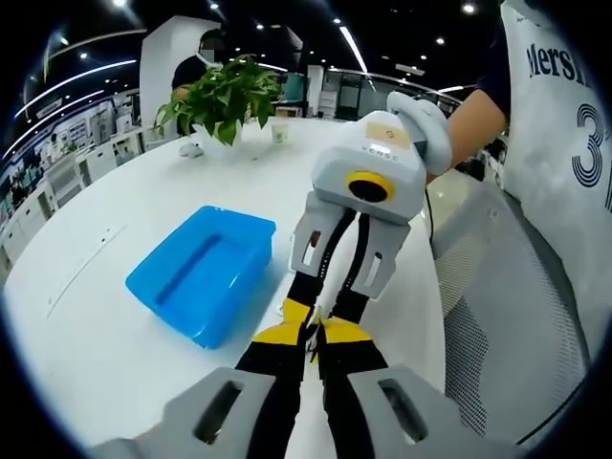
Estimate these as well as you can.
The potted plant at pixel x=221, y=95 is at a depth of 39.2 centimeters.
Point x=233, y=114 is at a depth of 47.0 centimeters.
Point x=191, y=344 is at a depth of 16.0 centimeters.
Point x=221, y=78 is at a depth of 43.0 centimeters.
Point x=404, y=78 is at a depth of 406.5 centimeters.
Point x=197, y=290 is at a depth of 21.4 centimeters.
